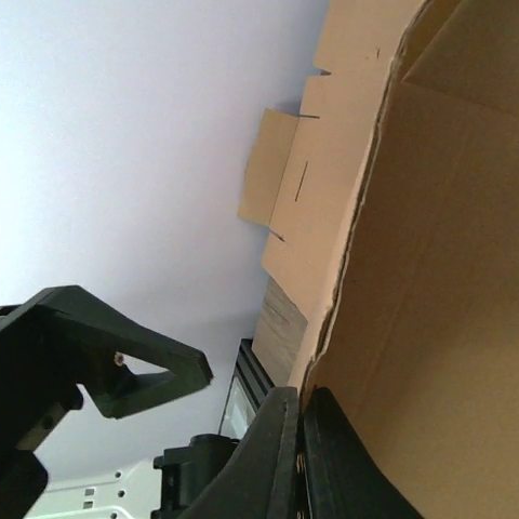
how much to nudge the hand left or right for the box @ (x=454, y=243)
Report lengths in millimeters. 59 millimeters to the right.
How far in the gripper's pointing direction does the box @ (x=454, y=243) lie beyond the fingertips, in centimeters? 7.7 centimeters.
